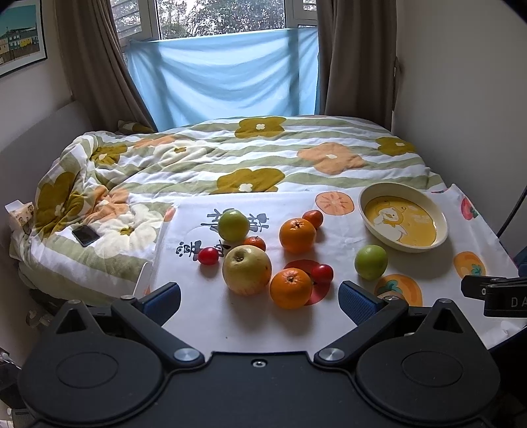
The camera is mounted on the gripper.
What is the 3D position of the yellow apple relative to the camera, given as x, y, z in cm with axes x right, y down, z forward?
(-1.6, 5.6, 32.4)
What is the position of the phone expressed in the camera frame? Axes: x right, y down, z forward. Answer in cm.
(-64.9, 2.8, 74.8)
